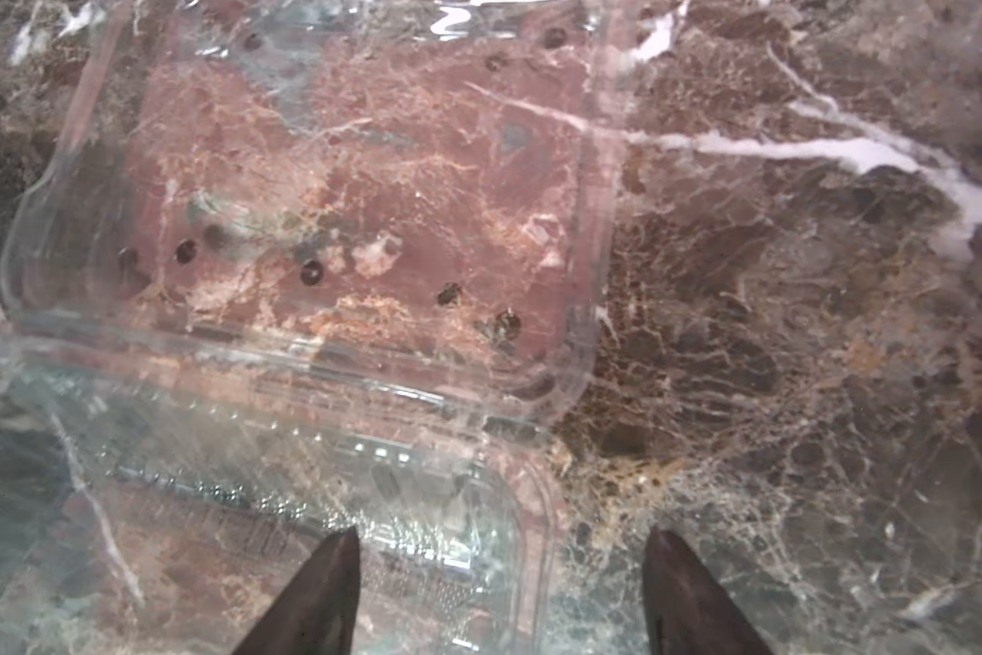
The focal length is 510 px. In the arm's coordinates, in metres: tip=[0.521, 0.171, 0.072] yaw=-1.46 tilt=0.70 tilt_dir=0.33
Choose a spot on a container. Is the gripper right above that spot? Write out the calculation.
Container: pixel (304, 258)
Spot straight below the gripper: (532, 497)
Offset right in the picture ≈ -0.075 m
Offset up in the picture ≈ 0.068 m
Picture right, in the arm's axes = (cos(yaw), sin(yaw)) = (cos(-1.46), sin(-1.46)) = (0.111, -0.994)
Picture up, in the arm's axes = (-sin(yaw), cos(yaw)) = (0.994, 0.111)
Move = offset right × picture right + offset up × picture up = -0.075 × (0.111, -0.994) + 0.068 × (0.994, 0.111) = (0.059, 0.082) m
Target = tip + move = (0.521, 0.171) + (0.059, 0.082) = (0.580, 0.253) m
Length of the move = √(0.059² + 0.082²) = 0.101 m
Lined up (within 0.02 m)? 0.101 ≥ 0.02, so no
